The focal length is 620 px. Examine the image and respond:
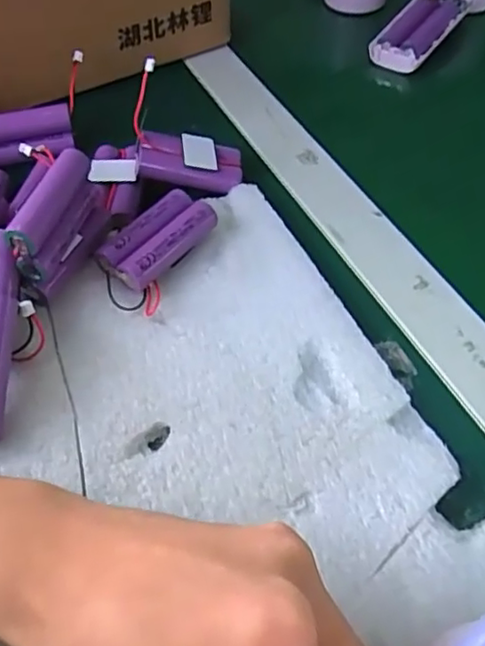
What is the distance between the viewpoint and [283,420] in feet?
0.963

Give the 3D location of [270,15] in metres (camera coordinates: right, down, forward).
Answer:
(0.027, -0.295, 0.589)

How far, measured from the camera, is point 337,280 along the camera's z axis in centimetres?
34.8

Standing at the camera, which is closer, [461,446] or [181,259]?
[461,446]

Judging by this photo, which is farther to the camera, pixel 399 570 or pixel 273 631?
pixel 399 570

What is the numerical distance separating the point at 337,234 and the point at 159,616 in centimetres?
26.3

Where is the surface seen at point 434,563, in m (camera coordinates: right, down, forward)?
(0.074, 0.093, 0.257)

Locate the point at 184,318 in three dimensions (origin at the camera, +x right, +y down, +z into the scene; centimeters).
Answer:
(-3.1, -0.3, 32.8)

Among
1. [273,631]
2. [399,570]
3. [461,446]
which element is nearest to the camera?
[273,631]

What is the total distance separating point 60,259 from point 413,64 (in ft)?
1.067

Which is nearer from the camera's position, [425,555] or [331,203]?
[425,555]

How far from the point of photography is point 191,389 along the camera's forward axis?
302mm

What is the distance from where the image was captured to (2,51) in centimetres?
52.4

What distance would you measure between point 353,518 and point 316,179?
224 mm

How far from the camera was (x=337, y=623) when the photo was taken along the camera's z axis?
19.7 cm

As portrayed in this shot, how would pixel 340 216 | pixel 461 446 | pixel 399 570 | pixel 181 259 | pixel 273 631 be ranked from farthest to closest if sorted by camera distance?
pixel 340 216
pixel 181 259
pixel 461 446
pixel 399 570
pixel 273 631

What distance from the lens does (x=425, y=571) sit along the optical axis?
10.02 inches

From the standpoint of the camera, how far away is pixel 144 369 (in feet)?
1.017

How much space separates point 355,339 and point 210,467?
0.324 ft

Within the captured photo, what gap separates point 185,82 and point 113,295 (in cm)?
22.0

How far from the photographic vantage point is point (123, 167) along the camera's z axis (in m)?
0.386

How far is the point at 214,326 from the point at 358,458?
0.316 feet

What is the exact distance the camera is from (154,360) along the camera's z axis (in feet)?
1.026
